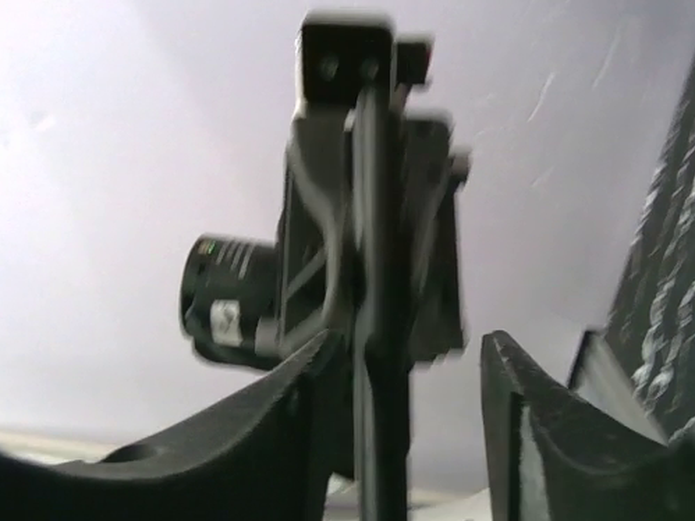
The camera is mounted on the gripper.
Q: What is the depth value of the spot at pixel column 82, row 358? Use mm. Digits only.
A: 802
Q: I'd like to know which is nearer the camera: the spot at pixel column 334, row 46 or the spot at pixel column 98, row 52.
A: spot at pixel column 334, row 46
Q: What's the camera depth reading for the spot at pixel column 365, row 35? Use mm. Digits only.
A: 268
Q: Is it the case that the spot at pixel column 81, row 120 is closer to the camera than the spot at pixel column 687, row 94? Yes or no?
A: no
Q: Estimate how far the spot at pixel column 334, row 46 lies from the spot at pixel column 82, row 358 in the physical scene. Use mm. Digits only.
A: 657
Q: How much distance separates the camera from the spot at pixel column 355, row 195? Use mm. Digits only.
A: 170
